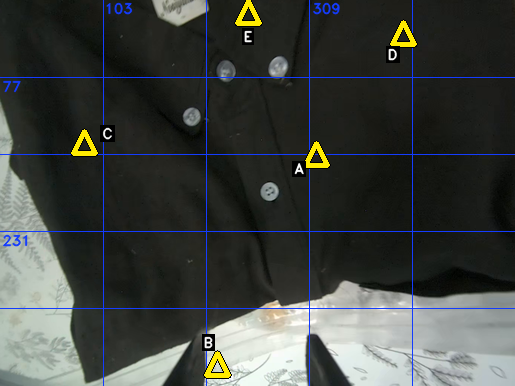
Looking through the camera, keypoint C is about 6 in away.
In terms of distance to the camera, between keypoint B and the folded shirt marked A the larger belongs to keypoint B.
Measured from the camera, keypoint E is 6 in away.
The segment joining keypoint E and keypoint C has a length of 5 in.
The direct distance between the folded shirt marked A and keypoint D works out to 3 in.
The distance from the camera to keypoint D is 5 in.
